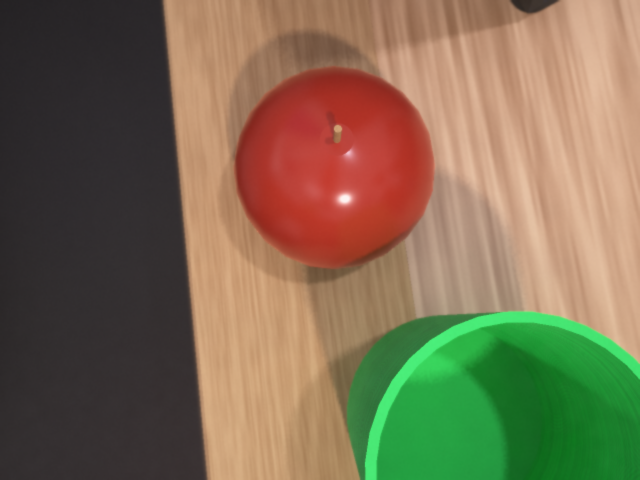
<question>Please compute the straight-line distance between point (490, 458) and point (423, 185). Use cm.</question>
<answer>Straight line: 12.5 cm.</answer>
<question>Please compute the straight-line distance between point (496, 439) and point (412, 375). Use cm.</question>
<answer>Straight line: 4.5 cm.</answer>
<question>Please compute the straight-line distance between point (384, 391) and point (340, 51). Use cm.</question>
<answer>Straight line: 17.8 cm.</answer>
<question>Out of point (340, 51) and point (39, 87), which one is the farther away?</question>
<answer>Point (39, 87).</answer>
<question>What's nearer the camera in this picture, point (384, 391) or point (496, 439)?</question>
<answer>I'd say point (384, 391).</answer>
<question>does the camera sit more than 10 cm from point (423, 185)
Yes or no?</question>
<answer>yes</answer>
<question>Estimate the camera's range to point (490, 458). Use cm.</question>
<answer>23.3 cm from the camera.</answer>
